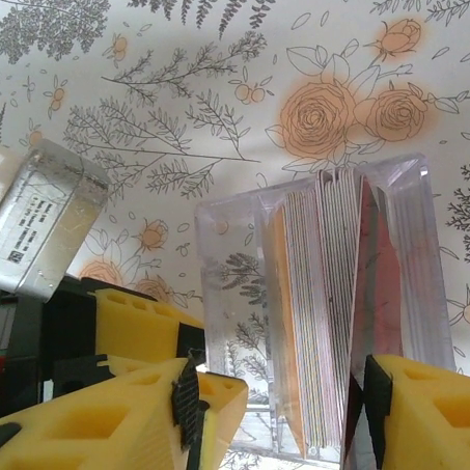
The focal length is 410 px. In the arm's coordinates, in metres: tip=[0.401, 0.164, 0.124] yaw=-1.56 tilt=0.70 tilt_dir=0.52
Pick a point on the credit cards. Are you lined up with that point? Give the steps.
Credit cards: at (321, 314)
Going straight down, the gripper lands at: (329, 348)
Error right in the image ~ -0.003 m
Error up in the image ~ 0.010 m
Image right, in the arm's axes = (cos(yaw), sin(yaw)) = (cos(-1.56), sin(-1.56)) = (0.011, -1.000)
Image up, in the arm's axes = (-sin(yaw), cos(yaw)) = (1.000, 0.011)
Move = error right * image right + error up * image up = -0.003 * (0.011, -1.000) + 0.010 * (1.000, 0.011) = (0.010, 0.003) m
New position = tip + move = (0.401, 0.164) + (0.010, 0.003) = (0.411, 0.167) m
Distance to move = sqrt(0.010**2 + 0.003**2) = 0.010 m
Lined up (within 0.02 m)? 0.010 < 0.02, so yes
